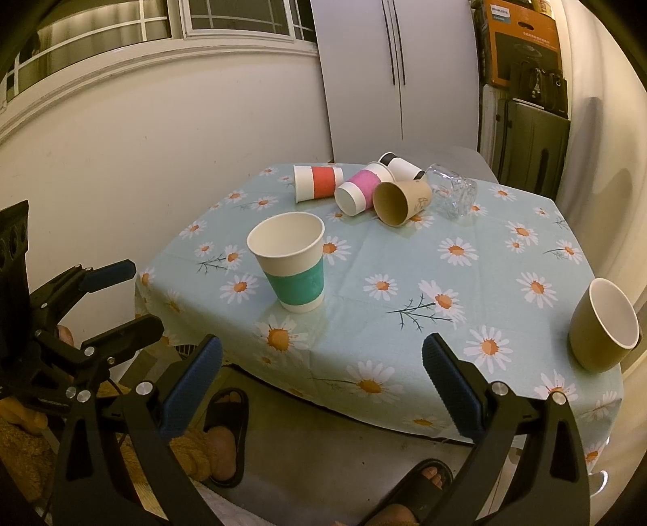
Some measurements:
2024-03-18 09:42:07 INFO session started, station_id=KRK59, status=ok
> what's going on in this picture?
black robot gripper arms reach toward a cloth-covered table with several cups on it, and someone's sandaled feet are visible below.
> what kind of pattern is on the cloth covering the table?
white daisies on pale blue
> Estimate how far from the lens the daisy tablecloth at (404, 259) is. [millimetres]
314
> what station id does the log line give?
the station id is KRK59.
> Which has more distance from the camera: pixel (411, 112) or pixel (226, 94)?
pixel (411, 112)
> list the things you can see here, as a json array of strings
["paper cups", "clear cup", "beige cup", "table", "floral tablecloth", "black gripper arms", "cabinet", "suitcase", "orange and black box", "window", "feet in black sandals"]
